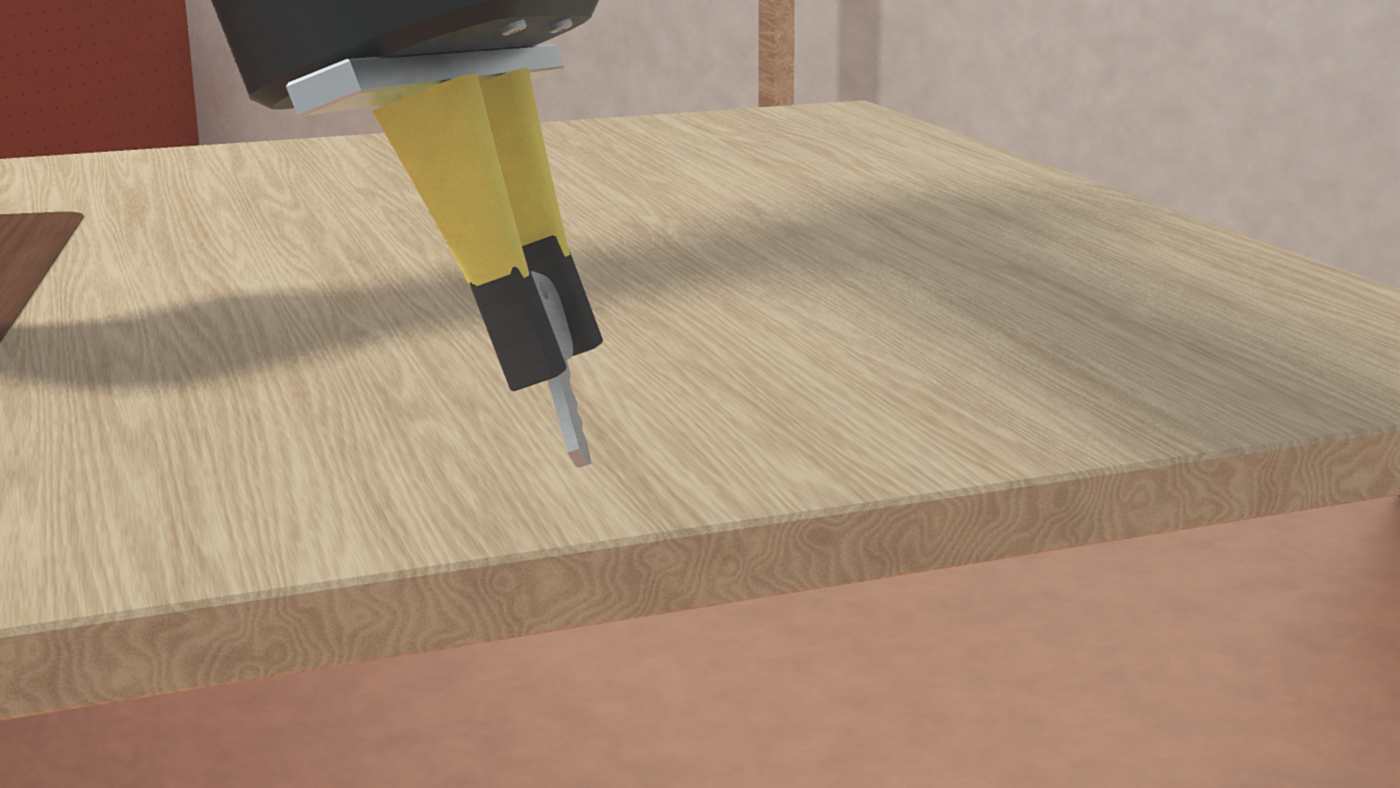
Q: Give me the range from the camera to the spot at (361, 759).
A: 204.7 centimeters
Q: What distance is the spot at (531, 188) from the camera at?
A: 37.7 centimeters
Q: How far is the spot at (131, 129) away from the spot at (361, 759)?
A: 331.9 centimeters
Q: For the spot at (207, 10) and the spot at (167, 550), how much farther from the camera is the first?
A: 441.8 centimeters
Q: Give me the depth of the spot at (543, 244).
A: 37.8 centimeters
